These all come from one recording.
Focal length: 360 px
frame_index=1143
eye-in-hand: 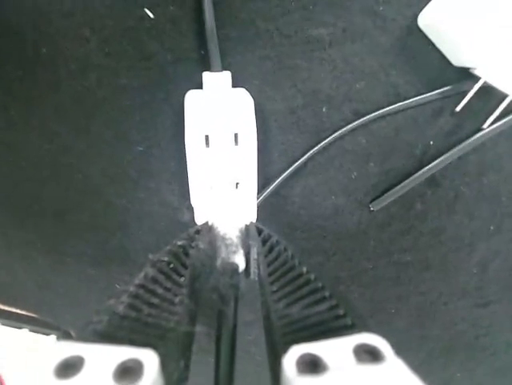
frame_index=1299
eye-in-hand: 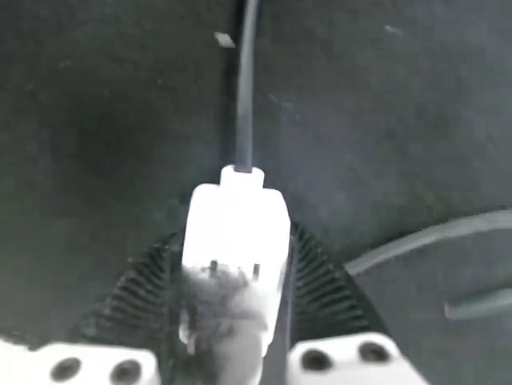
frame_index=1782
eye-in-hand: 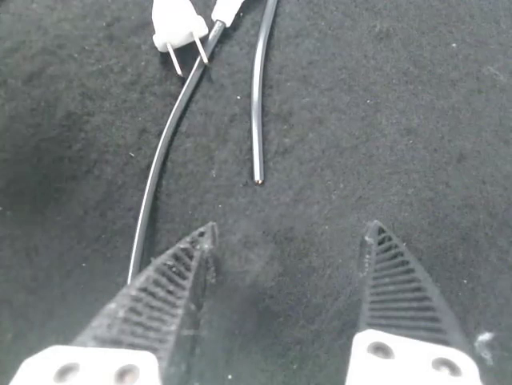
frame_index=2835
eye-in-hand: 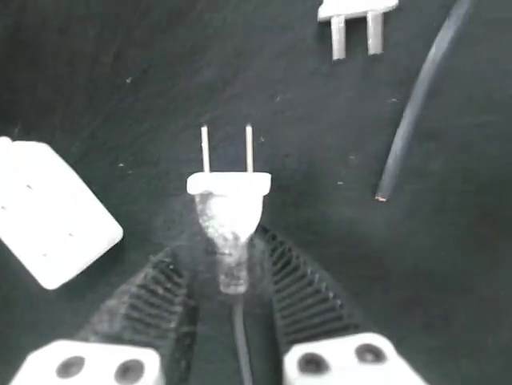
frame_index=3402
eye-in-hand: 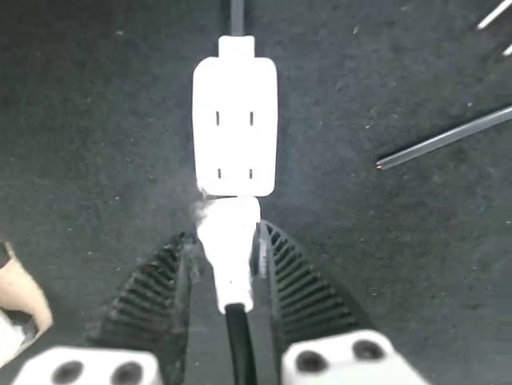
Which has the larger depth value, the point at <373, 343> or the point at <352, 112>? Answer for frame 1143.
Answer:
the point at <352, 112>
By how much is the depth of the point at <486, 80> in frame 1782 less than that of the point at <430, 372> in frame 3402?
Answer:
3.2 cm
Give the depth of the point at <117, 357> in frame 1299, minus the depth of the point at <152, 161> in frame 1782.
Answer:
-8.6 cm
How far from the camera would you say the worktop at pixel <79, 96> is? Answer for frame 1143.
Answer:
15.4 cm
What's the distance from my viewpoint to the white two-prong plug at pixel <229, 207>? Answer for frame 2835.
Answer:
11.3 cm
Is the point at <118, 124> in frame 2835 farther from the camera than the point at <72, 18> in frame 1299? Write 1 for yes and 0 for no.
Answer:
1
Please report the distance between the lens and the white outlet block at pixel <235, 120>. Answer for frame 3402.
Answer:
12.9 cm
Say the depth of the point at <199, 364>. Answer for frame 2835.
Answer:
15.5 cm
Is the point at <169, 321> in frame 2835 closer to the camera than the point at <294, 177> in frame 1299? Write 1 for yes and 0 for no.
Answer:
1
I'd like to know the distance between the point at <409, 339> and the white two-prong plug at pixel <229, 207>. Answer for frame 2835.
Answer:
10.6 cm
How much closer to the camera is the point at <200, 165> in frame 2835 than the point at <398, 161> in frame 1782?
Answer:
2.6 cm
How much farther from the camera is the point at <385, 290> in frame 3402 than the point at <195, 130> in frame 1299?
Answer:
7.4 cm
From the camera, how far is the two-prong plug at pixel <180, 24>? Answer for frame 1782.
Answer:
15.6 cm
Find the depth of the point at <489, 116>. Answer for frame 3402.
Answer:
13.8 cm
